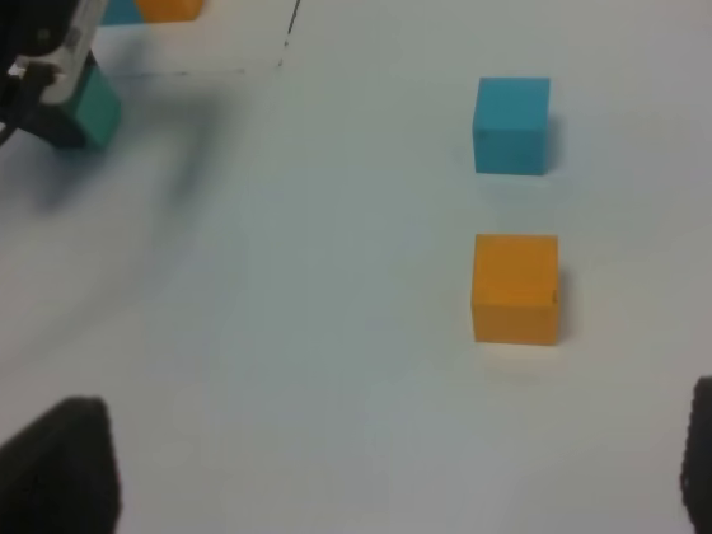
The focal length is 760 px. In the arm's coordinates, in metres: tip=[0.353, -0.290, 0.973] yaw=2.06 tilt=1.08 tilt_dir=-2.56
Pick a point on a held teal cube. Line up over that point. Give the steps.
Held teal cube: at (87, 108)
Where the gripper would land: below the image
Gap right in the image ≈ -0.205 m
Gap up in the image ≈ 0.304 m
Image right, in the arm's axes = (cos(yaw), sin(yaw)) = (cos(2.06), sin(2.06)) = (-0.470, 0.883)
Image up, in the arm's axes = (-sin(yaw), cos(yaw)) = (-0.883, -0.470)
Move = gap right · image right + gap up · image up = -0.205 · (-0.470, 0.883) + 0.304 · (-0.883, -0.470) = (-0.172, -0.324) m
New position = tip + move = (0.353, -0.290) + (-0.172, -0.324) = (0.181, -0.614) m
Distance to move = √((-0.172)² + (-0.324)²) = 0.367 m
Already lined up (within 0.02 m)? 0.367 ≥ 0.02, so no
